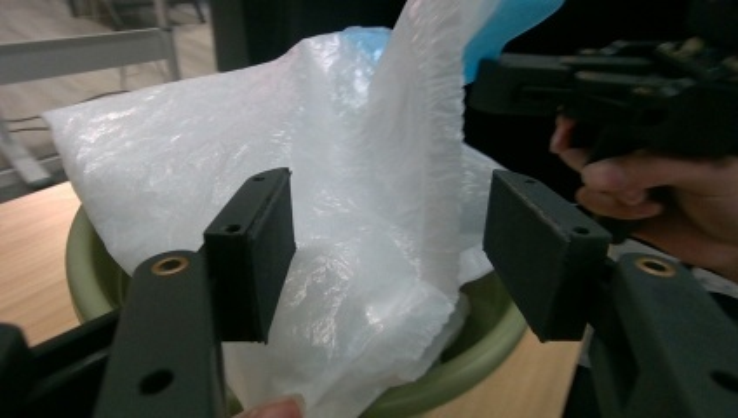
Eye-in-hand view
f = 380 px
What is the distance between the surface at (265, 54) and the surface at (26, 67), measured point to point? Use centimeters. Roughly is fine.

about 91 centimeters

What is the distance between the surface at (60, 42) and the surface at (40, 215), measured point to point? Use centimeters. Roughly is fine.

about 153 centimeters

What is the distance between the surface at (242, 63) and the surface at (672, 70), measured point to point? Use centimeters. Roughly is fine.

about 198 centimeters

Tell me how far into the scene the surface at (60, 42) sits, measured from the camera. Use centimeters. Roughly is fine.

about 150 centimeters

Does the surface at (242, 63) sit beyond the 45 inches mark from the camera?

yep

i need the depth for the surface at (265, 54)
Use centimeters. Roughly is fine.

about 178 centimeters

